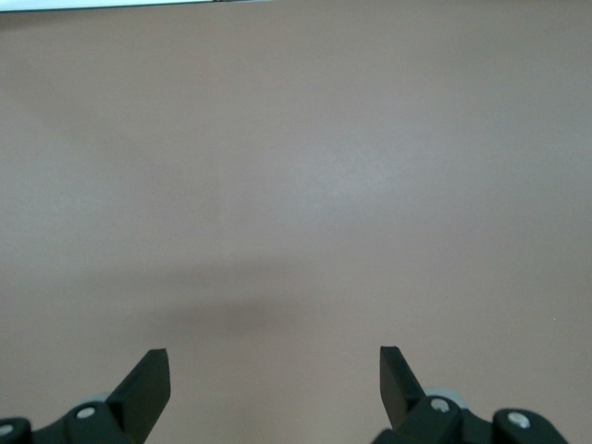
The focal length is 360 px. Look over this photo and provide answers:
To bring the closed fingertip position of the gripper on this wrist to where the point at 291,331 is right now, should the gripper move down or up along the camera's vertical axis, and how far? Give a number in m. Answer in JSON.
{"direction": "down", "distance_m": 0.130}

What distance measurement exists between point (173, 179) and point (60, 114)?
22.8 cm

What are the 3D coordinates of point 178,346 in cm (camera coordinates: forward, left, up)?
(63.1, 21.1, -21.8)

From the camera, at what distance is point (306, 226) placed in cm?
61.9

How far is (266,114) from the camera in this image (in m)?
0.611

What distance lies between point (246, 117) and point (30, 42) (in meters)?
0.395

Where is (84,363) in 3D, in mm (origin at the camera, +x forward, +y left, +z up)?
(634, 382, -250)

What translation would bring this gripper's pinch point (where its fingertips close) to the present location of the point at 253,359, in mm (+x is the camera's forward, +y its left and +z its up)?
(467, 68, -180)

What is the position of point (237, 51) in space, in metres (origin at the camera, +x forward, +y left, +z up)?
(0.607, 0.104, 0.293)

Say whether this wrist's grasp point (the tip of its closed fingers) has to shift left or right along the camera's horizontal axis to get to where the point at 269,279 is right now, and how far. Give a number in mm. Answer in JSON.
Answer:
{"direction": "left", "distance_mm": 39}

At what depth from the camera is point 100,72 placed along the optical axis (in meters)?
0.611

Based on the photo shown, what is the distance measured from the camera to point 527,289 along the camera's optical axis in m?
0.619

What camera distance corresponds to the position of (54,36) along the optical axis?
0.610 m

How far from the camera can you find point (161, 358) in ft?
0.481

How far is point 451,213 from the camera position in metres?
0.615

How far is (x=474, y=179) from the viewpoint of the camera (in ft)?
2.008

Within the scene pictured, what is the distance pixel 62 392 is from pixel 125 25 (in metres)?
0.657

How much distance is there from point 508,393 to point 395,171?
44.2 centimetres

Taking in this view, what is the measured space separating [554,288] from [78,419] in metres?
0.729

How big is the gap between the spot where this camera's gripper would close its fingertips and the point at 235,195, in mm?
478

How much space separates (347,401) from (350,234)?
0.298 metres

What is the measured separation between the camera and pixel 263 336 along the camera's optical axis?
62.9 centimetres
